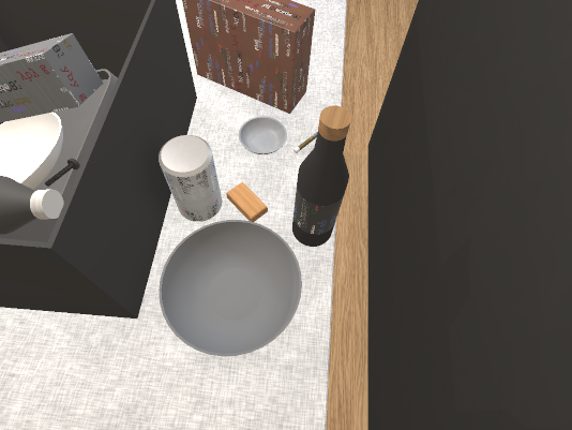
Q: Hey, which is nearer the camera, the bowl at (14, 151) or the spot at (377, 87)?
A: the bowl at (14, 151)
Q: Hey, which is nearer the camera, the spot at (483, 413) or the spot at (66, 380)?
A: the spot at (66, 380)
Q: Hey, which is nearer the camera, the spot at (514, 280) or the spot at (544, 337)?
A: the spot at (544, 337)
Q: Hey, which is nearer the camera, the spot at (202, 335) or the spot at (253, 196)?
A: the spot at (202, 335)
Q: Could you work out the distance between the spot at (253, 196) and the bowl at (14, 151)?
A: 0.348 m
